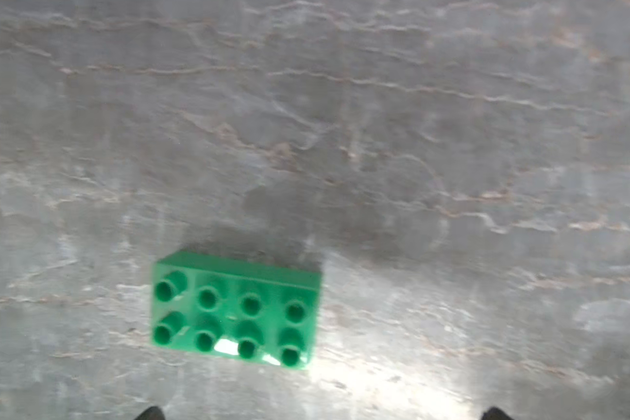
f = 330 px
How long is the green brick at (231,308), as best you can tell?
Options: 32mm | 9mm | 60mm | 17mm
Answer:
60mm
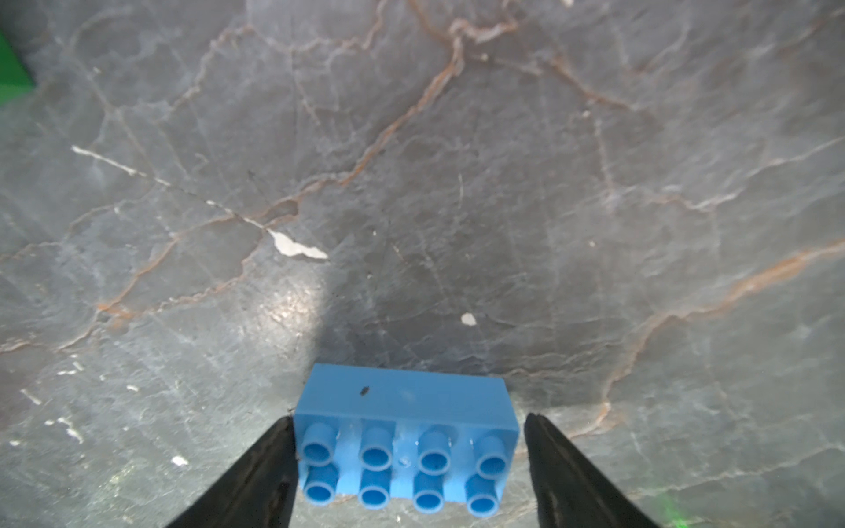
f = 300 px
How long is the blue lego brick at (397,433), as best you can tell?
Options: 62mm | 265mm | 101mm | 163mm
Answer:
62mm
